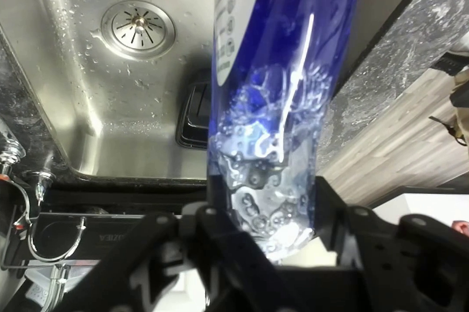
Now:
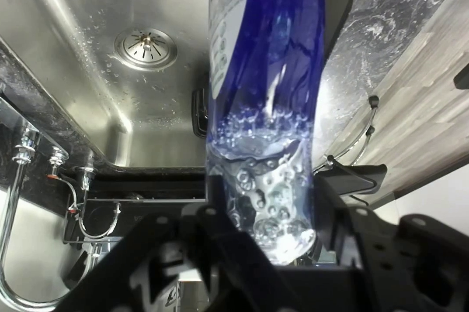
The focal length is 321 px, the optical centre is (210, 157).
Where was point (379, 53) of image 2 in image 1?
[430, 43]
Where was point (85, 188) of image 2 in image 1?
[39, 198]
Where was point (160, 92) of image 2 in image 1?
[143, 89]
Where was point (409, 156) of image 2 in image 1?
[348, 187]
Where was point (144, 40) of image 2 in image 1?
[136, 21]
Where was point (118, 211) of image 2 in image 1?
[82, 227]
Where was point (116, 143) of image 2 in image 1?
[81, 147]
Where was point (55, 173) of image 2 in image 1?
[6, 173]
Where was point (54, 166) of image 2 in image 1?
[5, 163]
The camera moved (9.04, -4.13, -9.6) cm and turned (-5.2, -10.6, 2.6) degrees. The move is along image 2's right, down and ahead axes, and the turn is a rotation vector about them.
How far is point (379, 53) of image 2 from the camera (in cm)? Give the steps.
Match in image 1: (430, 43)
Lens distortion: small
Corrected for the turn = (430, 43) rotated by (5.2, 10.6, -2.6) degrees = (537, -28)
Parallax in x = 537 - 379 = 158 px
Pixels from centre = 537 - 210 = 327 px
Depth = (focal length * move right - pixels from centre * move ahead) / parallax = (321 * 9.04 - 327 * (-9.6)) / 158 = (2901.84 - (-3139.2)) / 158 = 6041.04 / 158 = 38.2 cm
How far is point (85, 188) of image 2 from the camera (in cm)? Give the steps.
Match in image 1: (39, 198)
Lens distortion: small
Corrected for the turn = (39, 198) rotated by (5.2, 10.6, -2.6) degrees = (111, 172)
Parallax in x = 111 - 85 = 26 px
Pixels from centre = 111 - 210 = -99 px
Depth = (focal length * move right - pixels from centre * move ahead) / parallax = (321 * 9.04 - (-99) * (-9.6)) / 26 = (2901.84 - 950.4) / 26 = 1951.44 / 26 = 75.1 cm
